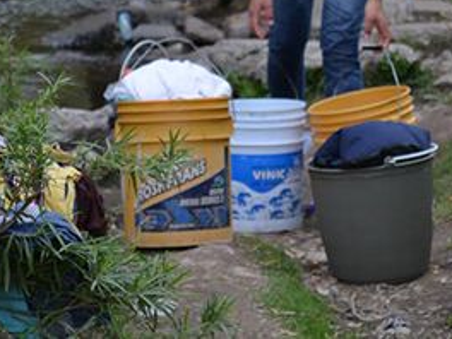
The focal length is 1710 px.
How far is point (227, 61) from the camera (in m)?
9.742
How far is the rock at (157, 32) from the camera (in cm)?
1249.2
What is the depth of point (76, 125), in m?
8.305
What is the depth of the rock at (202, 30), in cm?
1220.3
